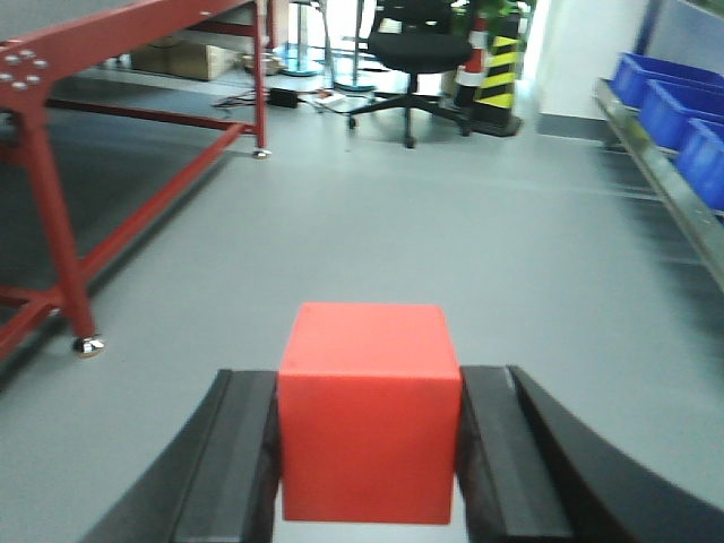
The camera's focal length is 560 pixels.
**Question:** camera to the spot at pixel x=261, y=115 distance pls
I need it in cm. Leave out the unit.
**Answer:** 262

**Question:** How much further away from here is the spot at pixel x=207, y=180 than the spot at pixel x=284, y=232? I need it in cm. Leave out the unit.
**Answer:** 37

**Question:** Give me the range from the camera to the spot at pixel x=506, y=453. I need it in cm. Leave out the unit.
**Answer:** 10

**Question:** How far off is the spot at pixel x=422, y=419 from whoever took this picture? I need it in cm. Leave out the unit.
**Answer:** 12

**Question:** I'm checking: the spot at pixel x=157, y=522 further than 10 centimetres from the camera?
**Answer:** Nope.

